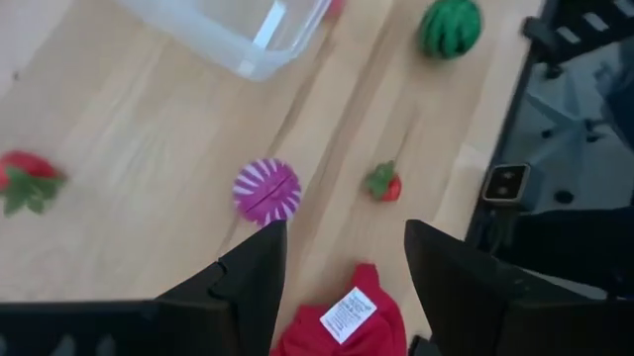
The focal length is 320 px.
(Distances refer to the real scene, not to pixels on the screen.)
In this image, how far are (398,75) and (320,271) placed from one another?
0.716 feet

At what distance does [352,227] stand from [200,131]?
0.164 meters

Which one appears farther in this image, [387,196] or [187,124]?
[387,196]

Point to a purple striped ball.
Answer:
(266, 190)

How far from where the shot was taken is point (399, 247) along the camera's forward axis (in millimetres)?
325

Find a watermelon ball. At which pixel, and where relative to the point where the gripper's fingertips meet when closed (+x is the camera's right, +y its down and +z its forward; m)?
(450, 24), offset (0.115, -0.170, 0.196)

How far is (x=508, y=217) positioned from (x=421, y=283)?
28.8cm

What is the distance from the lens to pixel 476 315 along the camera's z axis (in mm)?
67

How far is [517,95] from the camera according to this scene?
1.290 ft

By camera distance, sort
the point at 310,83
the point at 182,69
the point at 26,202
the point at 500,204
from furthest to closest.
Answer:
the point at 500,204, the point at 310,83, the point at 182,69, the point at 26,202

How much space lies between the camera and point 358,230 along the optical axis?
0.312 meters

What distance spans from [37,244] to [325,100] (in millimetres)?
258

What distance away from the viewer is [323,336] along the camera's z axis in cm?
25.1

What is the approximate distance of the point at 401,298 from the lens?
0.321 m

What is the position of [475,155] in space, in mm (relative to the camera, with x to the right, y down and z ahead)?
(178, -29, 366)

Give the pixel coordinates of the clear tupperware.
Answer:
(238, 29)

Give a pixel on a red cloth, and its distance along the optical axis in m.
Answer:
[346, 316], 0.259 m

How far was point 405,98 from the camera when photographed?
0.342m

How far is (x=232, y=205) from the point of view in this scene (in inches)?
10.89

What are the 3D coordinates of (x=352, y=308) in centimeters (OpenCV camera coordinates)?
(2.7, 10.5, 26.4)
